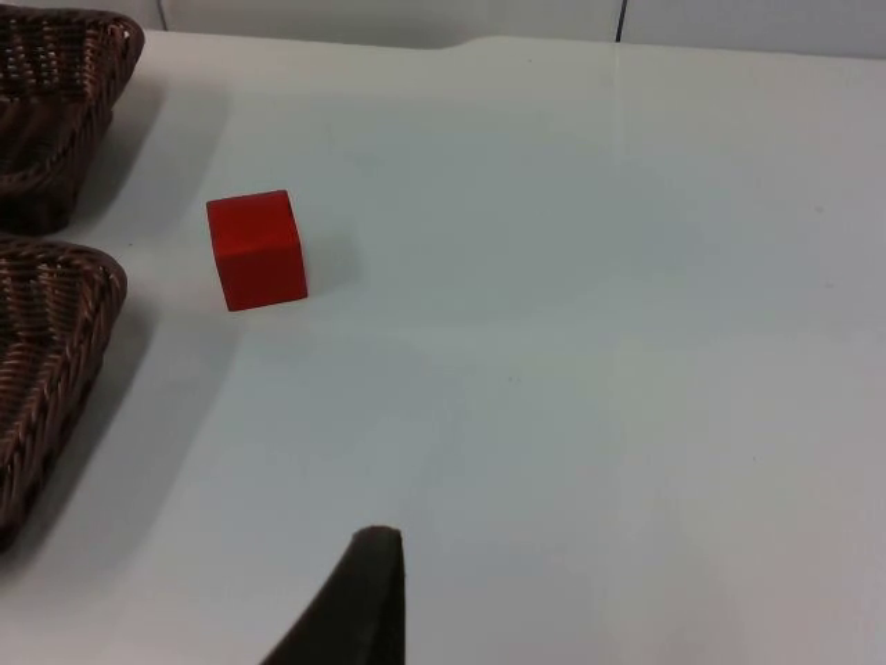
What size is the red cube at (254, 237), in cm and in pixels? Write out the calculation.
Actual span ≈ 6.6 cm
Edges: (248, 196), (266, 304)
Apparent span = √((266 - 248)² + (304 - 196)²) = 109 px
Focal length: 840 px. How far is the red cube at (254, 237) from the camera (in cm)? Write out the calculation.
Distance from the camera = focal length × actual span / apparent span = 840 × 6.6 / 109 = 50.9 cm
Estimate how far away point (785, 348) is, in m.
0.503
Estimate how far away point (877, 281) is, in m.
0.540
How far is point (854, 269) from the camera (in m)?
0.546
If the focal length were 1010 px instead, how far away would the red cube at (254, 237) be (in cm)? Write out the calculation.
Distance from the camera = focal length × actual span / apparent span = 1010 × 6.6 / 109 = 61.2 cm
